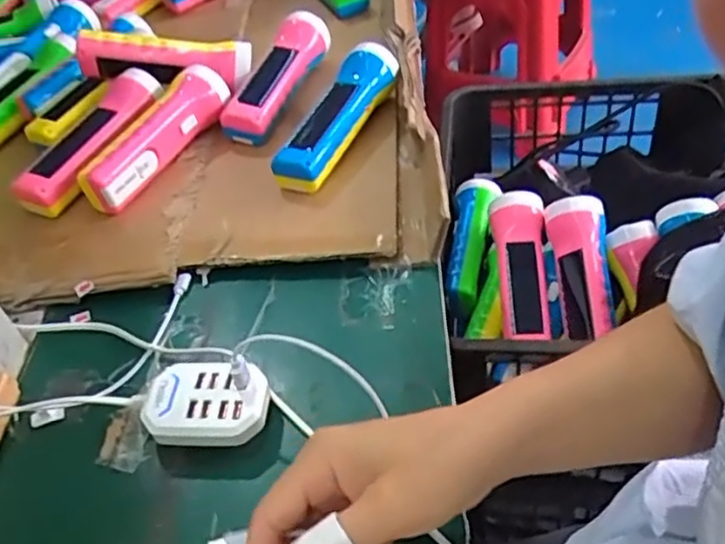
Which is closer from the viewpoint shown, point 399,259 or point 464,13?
point 399,259

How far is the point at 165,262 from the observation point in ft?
1.69

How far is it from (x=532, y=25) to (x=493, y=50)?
0.48 metres

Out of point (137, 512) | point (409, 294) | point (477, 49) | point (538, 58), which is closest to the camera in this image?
point (137, 512)

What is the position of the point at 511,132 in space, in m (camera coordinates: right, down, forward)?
(0.190, -0.178, 0.855)

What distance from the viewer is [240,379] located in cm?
40.6

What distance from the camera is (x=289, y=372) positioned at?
1.505 feet

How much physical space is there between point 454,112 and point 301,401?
18.20 inches

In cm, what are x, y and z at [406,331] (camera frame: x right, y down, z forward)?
(3.1, 4.1, 46.7)

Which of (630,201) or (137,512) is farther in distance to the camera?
(630,201)

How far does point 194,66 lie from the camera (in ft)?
2.07

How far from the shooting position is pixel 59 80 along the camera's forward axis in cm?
66.7

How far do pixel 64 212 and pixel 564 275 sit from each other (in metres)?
0.45

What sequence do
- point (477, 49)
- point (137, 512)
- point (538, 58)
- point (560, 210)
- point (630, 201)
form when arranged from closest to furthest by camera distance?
1. point (137, 512)
2. point (560, 210)
3. point (630, 201)
4. point (538, 58)
5. point (477, 49)

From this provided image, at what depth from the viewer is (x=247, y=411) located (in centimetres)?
39.7

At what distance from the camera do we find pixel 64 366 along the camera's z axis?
472 millimetres

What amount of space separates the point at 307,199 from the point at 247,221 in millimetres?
53

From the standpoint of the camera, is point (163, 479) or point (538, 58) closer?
point (163, 479)

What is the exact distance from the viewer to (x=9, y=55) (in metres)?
0.75

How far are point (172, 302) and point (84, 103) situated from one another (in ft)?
0.84

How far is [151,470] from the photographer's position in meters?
0.40

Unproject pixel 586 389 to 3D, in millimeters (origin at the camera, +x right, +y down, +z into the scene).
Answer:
(114, 60, 344)

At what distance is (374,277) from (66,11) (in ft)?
1.97
